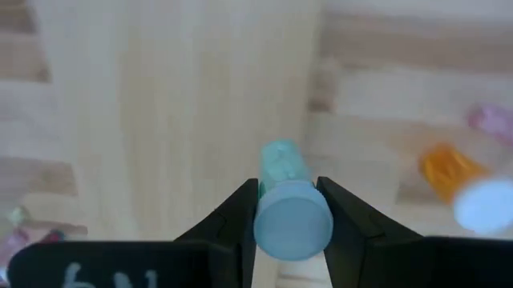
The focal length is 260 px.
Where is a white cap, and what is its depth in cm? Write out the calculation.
Pixel: (292, 228)
Edge pixels: (292, 181), (292, 260)
Apparent size = 260 − 181 = 79 px
Actual size ≈ 2.5 cm
Depth = focal length × actual size ÷ apparent size = 260 × 2.5 ÷ 79 = 8.2 cm
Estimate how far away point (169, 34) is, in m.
0.175
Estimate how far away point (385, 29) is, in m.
0.199
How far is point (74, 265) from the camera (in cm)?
3.7
